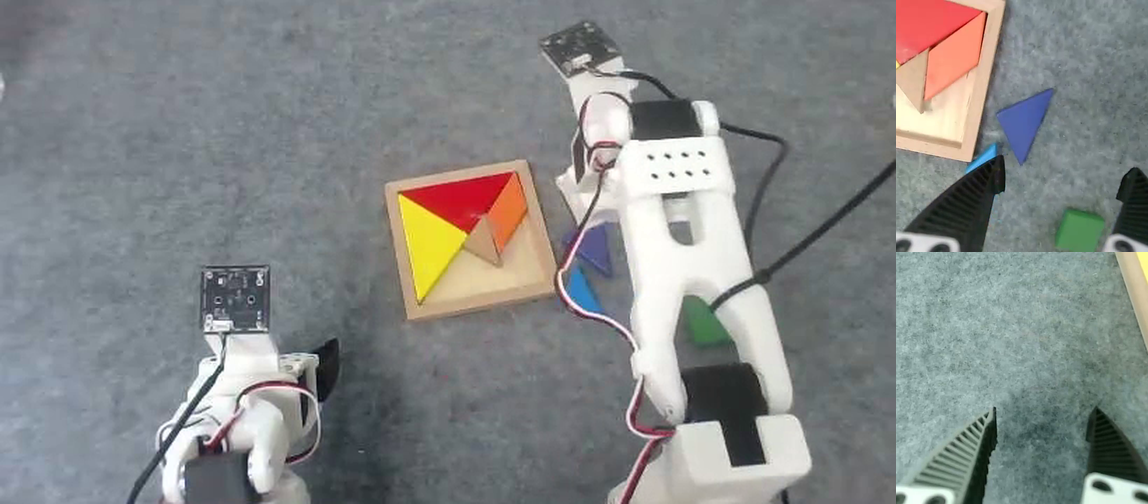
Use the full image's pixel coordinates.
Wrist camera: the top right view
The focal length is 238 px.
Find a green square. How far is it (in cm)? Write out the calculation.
Location: (1079, 230)
Edges: (1058, 227), (1100, 236)
Span in pixels = √((1100 − 1058)² + (236 − 227)²) = 43 px
Real span ≈ 3.7 cm
Distance = focal length × real span / span in pixels = 238 × 3.7 / 43 = 20.5 cm
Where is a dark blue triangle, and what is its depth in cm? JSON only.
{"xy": [1024, 121], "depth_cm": 18.7}
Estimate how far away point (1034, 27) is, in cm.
17.8
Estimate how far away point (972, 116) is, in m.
0.184
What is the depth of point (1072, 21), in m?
0.178
